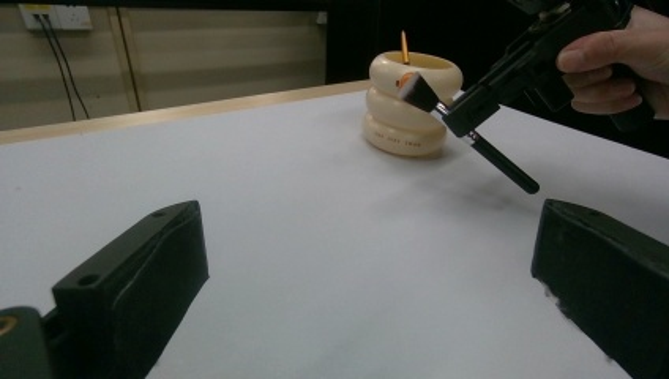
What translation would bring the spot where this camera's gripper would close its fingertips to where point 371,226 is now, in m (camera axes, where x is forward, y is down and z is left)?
(0.166, 0.022, -0.021)

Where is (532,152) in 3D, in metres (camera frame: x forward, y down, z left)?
(0.440, -0.049, -0.256)

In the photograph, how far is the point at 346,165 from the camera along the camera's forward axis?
1.190 ft

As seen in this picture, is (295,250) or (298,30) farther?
(298,30)

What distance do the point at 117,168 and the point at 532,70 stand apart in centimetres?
35.6

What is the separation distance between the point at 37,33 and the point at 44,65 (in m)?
0.095

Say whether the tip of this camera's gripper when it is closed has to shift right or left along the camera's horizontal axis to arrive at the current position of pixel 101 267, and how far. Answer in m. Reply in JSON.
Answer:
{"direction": "left", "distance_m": 0.051}

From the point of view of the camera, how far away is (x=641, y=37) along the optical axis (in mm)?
219

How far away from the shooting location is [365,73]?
5.168 feet

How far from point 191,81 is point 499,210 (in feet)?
4.919

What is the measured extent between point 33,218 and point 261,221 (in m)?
0.163

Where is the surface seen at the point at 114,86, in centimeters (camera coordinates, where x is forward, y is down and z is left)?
(129.5, -39.6, 84.0)

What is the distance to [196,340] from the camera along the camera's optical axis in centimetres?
18.3

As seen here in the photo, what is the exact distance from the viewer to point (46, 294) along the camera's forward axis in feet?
0.644

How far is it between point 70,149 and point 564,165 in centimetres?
54.7

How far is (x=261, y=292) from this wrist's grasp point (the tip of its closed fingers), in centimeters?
12.8

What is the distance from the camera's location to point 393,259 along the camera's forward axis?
249mm

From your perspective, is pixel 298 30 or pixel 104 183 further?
pixel 298 30

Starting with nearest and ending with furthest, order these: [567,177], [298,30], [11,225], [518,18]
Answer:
[11,225] → [567,177] → [518,18] → [298,30]

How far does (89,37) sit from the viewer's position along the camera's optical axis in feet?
3.859

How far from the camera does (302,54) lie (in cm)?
181.0

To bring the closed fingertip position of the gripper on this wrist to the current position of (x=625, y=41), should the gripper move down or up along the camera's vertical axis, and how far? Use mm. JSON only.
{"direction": "up", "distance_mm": 103}

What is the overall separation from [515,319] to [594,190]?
0.242 m

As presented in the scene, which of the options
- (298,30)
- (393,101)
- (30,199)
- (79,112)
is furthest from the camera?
(298,30)

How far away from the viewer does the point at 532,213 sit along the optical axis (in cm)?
31.8

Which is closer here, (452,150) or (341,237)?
(341,237)

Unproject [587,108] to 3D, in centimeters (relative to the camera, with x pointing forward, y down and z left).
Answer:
(27.2, -6.6, -20.3)
